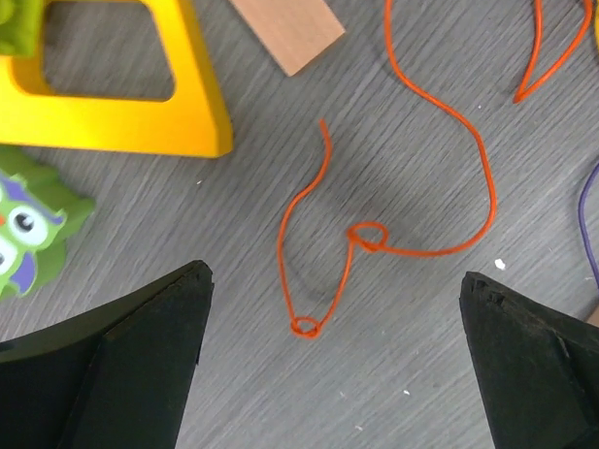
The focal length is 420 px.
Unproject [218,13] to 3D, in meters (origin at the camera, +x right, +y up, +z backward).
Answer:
(-0.030, 0.079, -0.160)

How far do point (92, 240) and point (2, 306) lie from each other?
0.241ft

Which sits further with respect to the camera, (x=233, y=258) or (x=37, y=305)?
(x=37, y=305)

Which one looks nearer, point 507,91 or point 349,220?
point 507,91

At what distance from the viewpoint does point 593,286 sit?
16.5cm

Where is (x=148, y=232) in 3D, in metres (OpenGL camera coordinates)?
(-0.069, -0.004, -0.201)

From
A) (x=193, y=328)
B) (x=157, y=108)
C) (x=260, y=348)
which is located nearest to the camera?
(x=193, y=328)

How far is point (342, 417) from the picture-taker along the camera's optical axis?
8.58 inches

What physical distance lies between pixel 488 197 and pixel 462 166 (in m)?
0.017

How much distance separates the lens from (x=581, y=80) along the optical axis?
0.140 metres

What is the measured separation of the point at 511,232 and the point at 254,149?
11.1 centimetres

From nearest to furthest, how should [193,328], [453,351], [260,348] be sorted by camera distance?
[193,328] < [453,351] < [260,348]

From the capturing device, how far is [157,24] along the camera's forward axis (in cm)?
15.0

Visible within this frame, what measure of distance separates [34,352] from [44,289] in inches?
6.89

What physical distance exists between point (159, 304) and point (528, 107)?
0.141 m

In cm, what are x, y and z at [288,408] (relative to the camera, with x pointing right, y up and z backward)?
(-0.5, -9.8, -22.3)

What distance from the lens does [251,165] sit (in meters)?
0.179

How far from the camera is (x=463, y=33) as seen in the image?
14.4 centimetres

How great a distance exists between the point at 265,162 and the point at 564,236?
12.7 centimetres

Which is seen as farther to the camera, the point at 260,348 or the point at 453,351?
the point at 260,348

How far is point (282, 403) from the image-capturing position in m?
0.222

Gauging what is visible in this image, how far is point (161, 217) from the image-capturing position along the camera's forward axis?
197 mm

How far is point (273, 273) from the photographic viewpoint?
195mm
